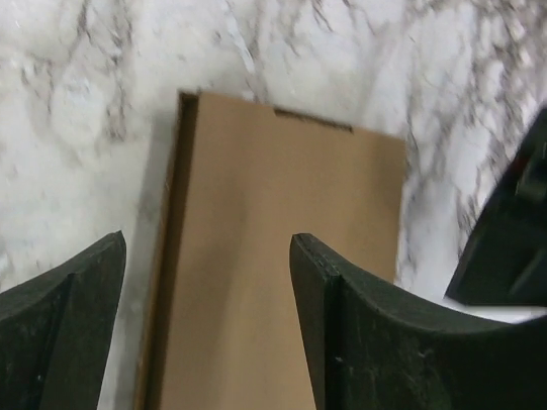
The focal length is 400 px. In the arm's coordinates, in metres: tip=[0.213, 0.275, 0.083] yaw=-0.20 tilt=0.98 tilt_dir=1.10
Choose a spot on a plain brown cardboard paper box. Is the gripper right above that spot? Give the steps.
Plain brown cardboard paper box: at (262, 175)
Where the gripper would land: (178, 234)
Error right in the image ≈ 0.042 m
Error up in the image ≈ 0.029 m
Image right, in the arm's axes = (cos(yaw), sin(yaw)) = (cos(-0.20), sin(-0.20)) = (0.980, -0.199)
Image up, in the arm's axes = (-sin(yaw), cos(yaw)) = (0.199, 0.980)
Move = error right * image right + error up * image up = 0.042 * (0.980, -0.199) + 0.029 * (0.199, 0.980) = (0.047, 0.020) m
Target = tip + move = (0.213, 0.275) + (0.047, 0.020) = (0.260, 0.295) m
Distance to move = sqrt(0.047^2 + 0.020^2) = 0.051 m
Lined up (within 0.02 m)? 0.051 >= 0.02, so no
